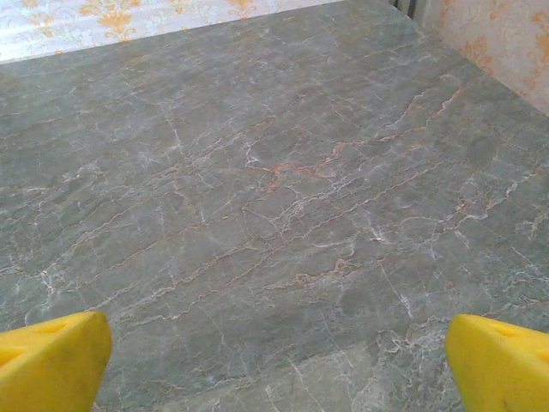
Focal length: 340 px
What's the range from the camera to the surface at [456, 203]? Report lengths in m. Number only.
0.202
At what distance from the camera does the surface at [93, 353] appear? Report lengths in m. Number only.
0.086
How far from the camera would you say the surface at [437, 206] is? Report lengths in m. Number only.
0.202
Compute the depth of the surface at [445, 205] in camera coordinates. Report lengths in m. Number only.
0.202
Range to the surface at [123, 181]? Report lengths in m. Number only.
0.233
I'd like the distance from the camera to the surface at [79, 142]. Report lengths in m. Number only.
0.265
